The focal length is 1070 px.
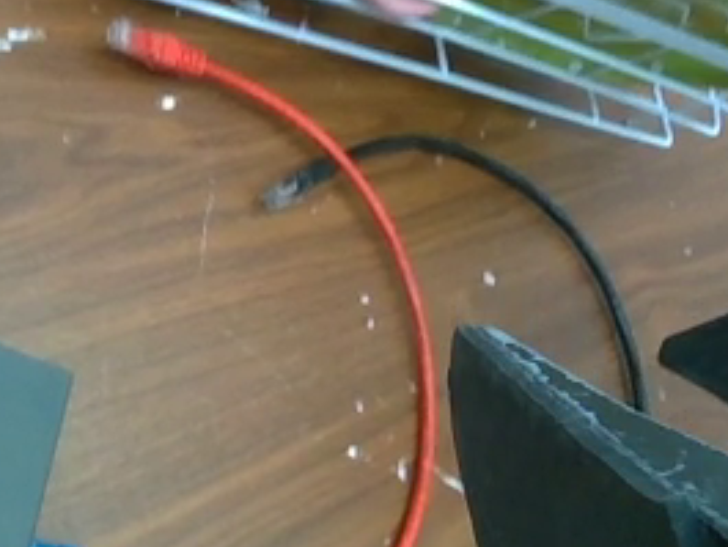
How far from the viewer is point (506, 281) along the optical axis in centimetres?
53.7

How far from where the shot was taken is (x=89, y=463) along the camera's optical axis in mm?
366

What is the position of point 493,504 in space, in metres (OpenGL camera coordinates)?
(0.015, -0.027, -0.134)

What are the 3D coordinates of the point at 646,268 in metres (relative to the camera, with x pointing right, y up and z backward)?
(0.152, 0.005, -0.618)

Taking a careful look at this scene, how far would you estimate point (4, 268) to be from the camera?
1.200ft

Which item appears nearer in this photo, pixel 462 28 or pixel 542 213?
pixel 462 28

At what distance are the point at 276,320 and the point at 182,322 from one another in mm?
45

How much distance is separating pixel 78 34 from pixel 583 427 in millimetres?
355

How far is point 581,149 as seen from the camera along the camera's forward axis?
61.4 cm

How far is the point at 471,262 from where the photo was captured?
0.525m

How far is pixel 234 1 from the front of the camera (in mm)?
478

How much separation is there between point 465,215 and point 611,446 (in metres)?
0.434

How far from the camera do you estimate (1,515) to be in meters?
0.315

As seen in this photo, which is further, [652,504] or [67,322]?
[67,322]

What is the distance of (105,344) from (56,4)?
0.142 meters

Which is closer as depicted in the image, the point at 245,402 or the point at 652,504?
the point at 652,504

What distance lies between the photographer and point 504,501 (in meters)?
0.129

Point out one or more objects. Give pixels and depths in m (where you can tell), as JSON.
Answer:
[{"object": "black plug", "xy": [287, 185], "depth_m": 0.458}, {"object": "red cable", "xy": [424, 375]}]
